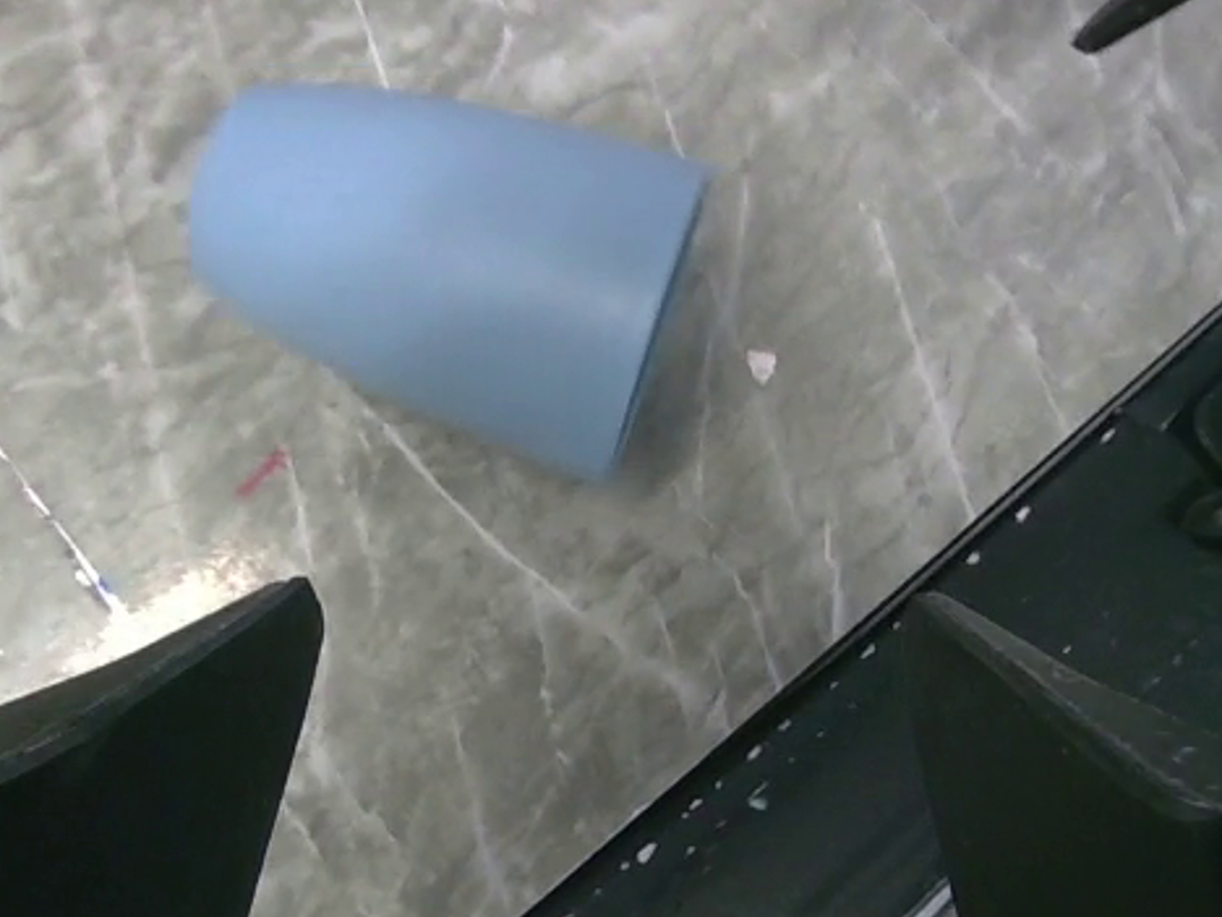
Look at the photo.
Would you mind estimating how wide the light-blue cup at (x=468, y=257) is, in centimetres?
6.7

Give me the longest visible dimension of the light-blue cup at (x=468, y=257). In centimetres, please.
10.5

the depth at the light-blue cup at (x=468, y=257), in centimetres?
21.0

